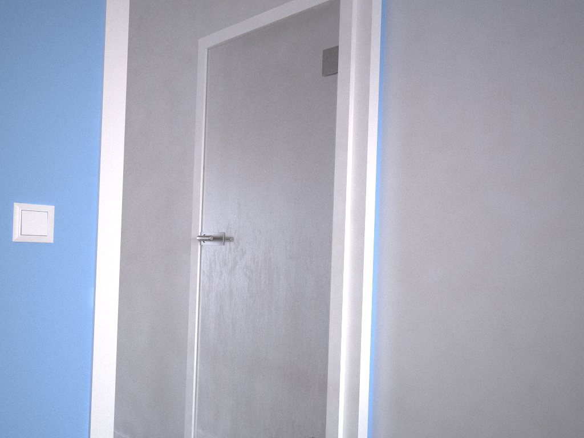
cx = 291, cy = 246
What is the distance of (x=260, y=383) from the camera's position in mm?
2146

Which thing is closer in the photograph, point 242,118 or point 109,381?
point 109,381

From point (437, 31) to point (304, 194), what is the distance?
0.75 m

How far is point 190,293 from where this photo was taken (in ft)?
8.10

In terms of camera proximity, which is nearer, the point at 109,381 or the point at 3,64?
the point at 3,64

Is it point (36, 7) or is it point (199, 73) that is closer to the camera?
point (36, 7)

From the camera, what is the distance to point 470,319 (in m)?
1.63

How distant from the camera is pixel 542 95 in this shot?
1.49 m

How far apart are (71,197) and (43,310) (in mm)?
253

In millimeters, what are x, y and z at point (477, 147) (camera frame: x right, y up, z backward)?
(598, 318, -1626)

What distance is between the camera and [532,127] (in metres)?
1.50

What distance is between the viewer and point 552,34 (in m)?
1.47

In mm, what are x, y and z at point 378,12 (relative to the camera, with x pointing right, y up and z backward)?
(318, 862, -1857)

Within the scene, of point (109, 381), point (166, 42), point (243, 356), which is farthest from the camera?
point (166, 42)

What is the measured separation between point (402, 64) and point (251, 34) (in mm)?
762

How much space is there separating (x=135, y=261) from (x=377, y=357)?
1.95 m

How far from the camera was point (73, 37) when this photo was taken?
1.11 m

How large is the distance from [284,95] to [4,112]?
1.26 m

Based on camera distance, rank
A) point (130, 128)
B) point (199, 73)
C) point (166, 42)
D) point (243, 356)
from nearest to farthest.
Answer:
point (243, 356) → point (199, 73) → point (166, 42) → point (130, 128)

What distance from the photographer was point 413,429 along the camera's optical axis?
5.79 ft

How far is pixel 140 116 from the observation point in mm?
3285

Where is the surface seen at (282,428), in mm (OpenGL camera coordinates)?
(-41, -740, -2055)

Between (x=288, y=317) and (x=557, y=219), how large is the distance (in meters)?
1.05
